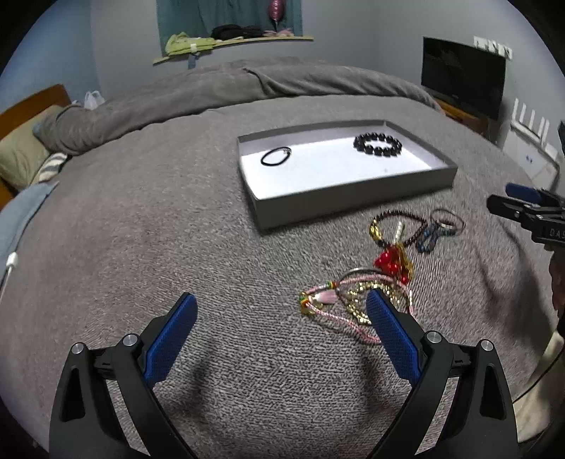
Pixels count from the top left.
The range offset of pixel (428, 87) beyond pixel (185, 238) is 862 millimeters.
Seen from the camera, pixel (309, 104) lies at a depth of 555 millimeters.
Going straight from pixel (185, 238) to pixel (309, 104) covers 541 millimeters.
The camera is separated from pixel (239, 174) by 303 millimeters.
